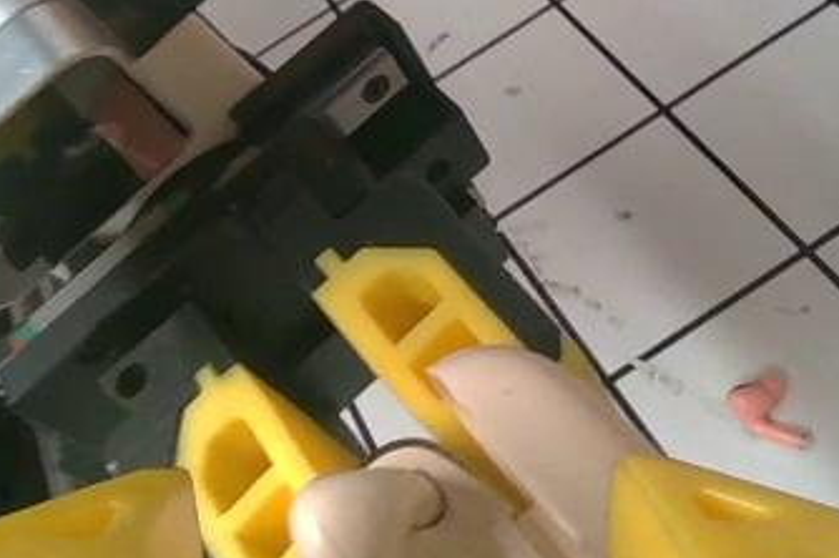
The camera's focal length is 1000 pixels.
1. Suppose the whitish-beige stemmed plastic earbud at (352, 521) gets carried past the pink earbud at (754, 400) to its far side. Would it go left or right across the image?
right
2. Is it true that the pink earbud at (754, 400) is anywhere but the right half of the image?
no
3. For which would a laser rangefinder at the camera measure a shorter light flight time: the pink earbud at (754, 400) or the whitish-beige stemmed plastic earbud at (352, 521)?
the whitish-beige stemmed plastic earbud
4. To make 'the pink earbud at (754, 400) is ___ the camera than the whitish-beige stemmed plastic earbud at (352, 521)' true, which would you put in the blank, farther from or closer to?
farther from
